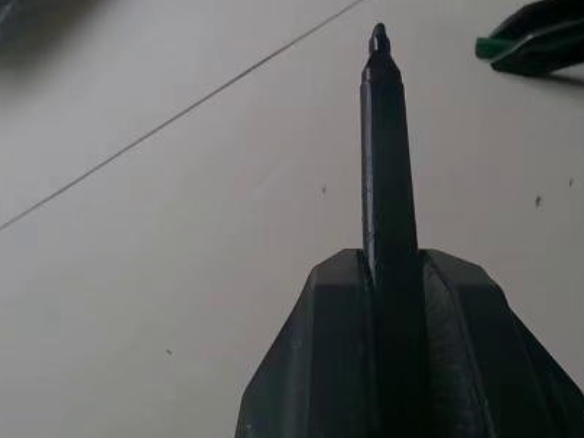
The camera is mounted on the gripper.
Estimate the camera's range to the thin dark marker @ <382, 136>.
around 0.104 meters
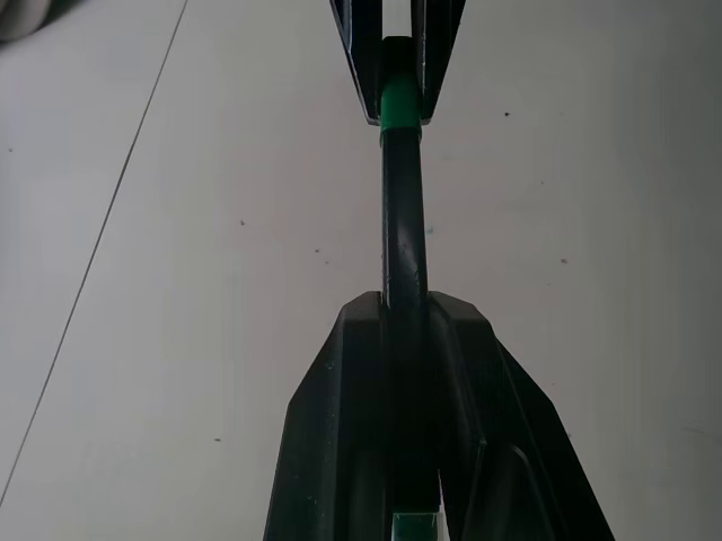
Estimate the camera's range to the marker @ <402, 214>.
around 0.094 meters
